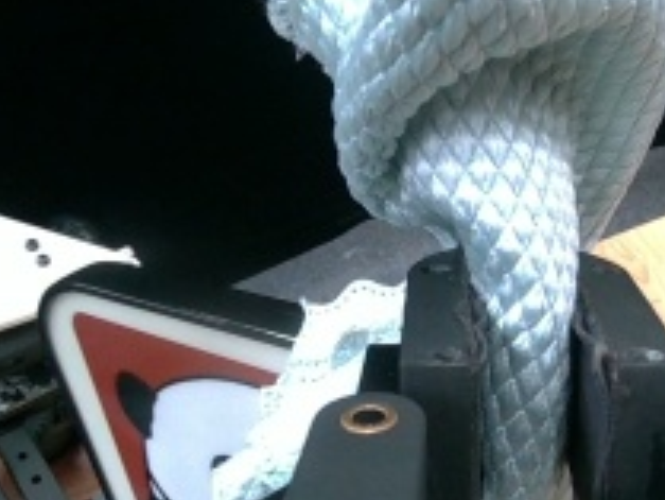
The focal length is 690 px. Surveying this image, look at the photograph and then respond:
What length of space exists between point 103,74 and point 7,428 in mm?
945

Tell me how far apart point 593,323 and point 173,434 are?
0.117 m

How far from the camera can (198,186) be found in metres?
1.274

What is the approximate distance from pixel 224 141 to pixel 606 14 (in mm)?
1175

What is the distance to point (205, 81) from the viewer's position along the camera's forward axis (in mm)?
1151

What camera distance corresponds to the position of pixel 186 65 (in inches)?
44.47

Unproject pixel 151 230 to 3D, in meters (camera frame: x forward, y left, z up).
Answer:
(1.316, 0.315, 0.032)

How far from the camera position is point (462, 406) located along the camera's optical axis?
7.4 cm

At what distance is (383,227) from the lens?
1.421 m

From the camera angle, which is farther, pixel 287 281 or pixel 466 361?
pixel 287 281

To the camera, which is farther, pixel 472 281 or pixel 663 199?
pixel 663 199

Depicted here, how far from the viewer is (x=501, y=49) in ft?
0.261

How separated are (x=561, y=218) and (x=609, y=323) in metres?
0.016

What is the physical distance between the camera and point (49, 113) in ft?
3.779

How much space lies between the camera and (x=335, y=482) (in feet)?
0.203

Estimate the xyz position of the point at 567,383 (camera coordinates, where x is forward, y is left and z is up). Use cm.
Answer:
(8.4, -3.0, -1.7)

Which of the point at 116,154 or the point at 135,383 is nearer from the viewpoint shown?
the point at 135,383
